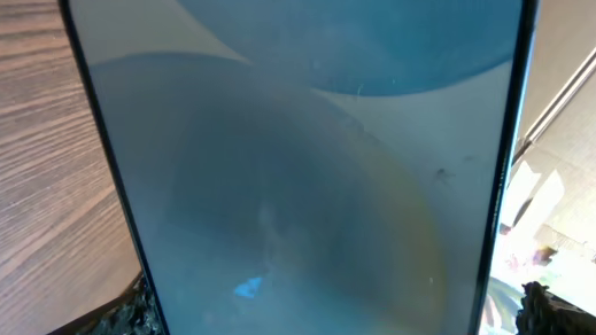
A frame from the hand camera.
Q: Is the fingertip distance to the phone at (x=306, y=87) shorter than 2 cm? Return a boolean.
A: false
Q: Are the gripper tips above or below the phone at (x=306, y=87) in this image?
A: below
